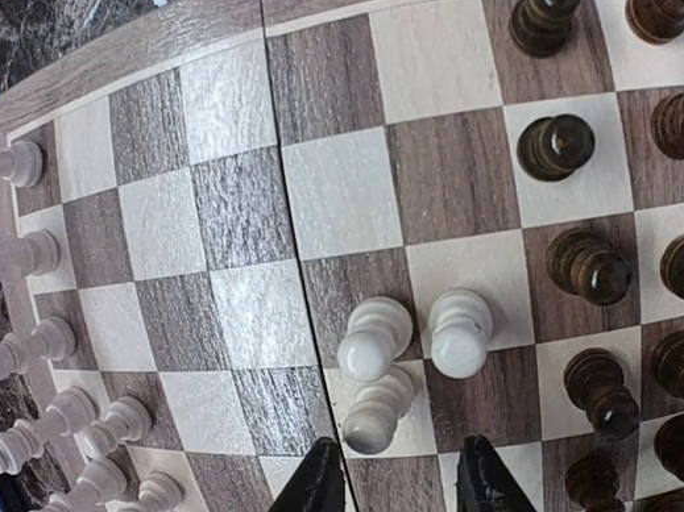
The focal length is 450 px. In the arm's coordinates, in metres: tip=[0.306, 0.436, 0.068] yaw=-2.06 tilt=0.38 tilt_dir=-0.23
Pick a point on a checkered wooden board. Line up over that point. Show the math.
Checkered wooden board: at (224, 211)
Spot straight below the gripper: (410, 410)
Offset right in the picture ≈ -0.051 m
Offset up in the picture ≈ 0.054 m
Picture right, in the arm's axes = (cos(yaw), sin(yaw)) = (cos(-2.06), sin(-2.06)) = (-0.470, -0.883)
Picture up, in the arm's axes = (-sin(yaw), cos(yaw)) = (0.883, -0.470)
Move = offset right * picture right + offset up * picture up = -0.051 * (-0.470, -0.883) + 0.054 * (0.883, -0.470) = (0.072, 0.020) m
Goal = tip + move = (0.306, 0.436) + (0.072, 0.020) = (0.378, 0.456) m
Length of the move = sqrt(0.072^2 + 0.020^2) = 0.075 m
Lined up already (within 0.02 m)? 0.075 >= 0.02, so no
